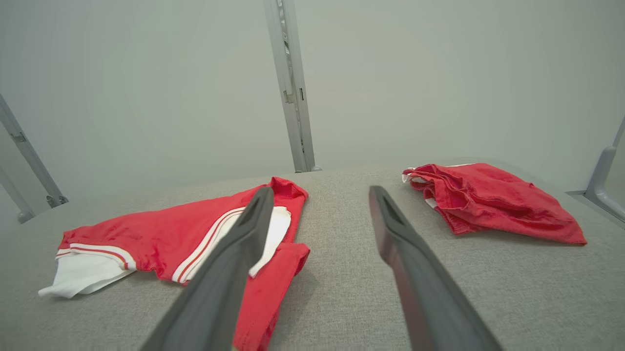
**Question:** i need the depth for the point at (190, 66)
**Answer:** Depth: 58.5 centimeters.

**Question:** i need the depth for the point at (492, 98)
**Answer:** Depth: 55.6 centimeters.

**Question:** i need the depth for the point at (280, 24)
**Answer:** Depth: 53.1 centimeters.

**Question:** i need the depth for the point at (497, 106)
**Answer:** Depth: 56.2 centimeters.

**Question:** i need the depth for the point at (249, 84)
**Answer:** Depth: 59.0 centimeters.

**Question:** i need the depth for the point at (249, 166)
**Answer:** Depth: 68.8 centimeters.

